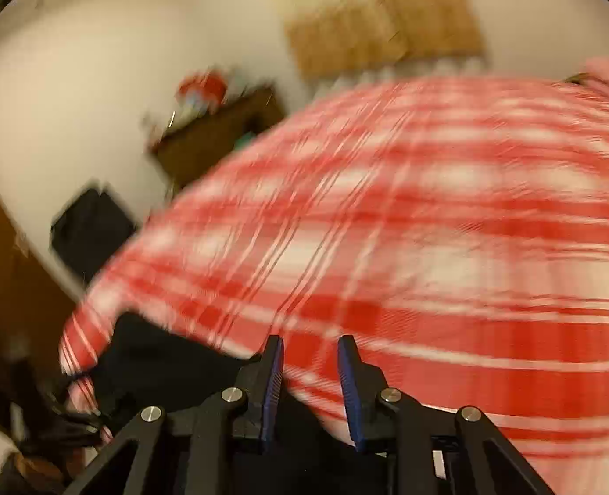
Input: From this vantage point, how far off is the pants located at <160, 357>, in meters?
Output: 0.237 meters.
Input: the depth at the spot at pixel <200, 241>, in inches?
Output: 16.6 inches.
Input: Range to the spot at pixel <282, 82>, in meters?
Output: 2.136 meters.
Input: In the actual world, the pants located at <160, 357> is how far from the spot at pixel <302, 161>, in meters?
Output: 0.433 meters.
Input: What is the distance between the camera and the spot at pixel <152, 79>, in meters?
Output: 1.695 meters.
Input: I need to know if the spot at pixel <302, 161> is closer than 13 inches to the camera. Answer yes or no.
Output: No.
